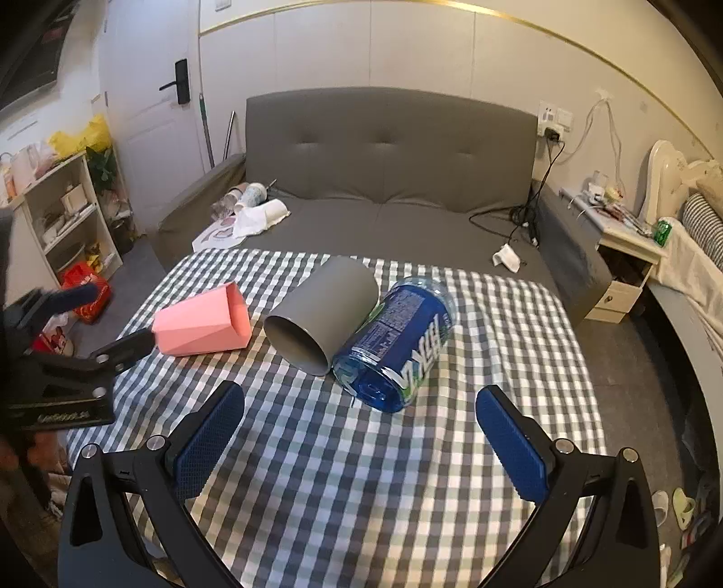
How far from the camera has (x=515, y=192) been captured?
881 mm

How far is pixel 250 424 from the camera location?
208mm

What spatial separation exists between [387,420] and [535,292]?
0.894 ft

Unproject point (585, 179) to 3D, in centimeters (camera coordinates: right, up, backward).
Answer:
(101.5, 56.6, -86.3)

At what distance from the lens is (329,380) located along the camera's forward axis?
241mm

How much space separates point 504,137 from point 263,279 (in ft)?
3.176

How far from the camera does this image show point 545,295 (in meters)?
0.331

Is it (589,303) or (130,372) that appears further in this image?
(589,303)

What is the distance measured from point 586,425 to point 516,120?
3.337 ft

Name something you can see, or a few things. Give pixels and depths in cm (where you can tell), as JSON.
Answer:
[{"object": "nightstand", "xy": [628, 253]}, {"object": "blue bottle", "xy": [398, 341], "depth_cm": 19.7}, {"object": "shelf", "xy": [54, 212]}, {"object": "grey sofa", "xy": [384, 180], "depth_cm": 95.8}]

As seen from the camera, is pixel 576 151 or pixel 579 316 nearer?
pixel 579 316

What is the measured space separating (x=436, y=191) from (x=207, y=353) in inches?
36.96

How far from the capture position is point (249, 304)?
0.312 m

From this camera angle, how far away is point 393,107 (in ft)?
2.636

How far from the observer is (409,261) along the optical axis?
722mm

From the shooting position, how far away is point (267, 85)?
852 millimetres

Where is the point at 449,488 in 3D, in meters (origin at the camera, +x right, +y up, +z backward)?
(0.067, -0.140, -0.171)

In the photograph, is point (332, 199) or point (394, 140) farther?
point (332, 199)
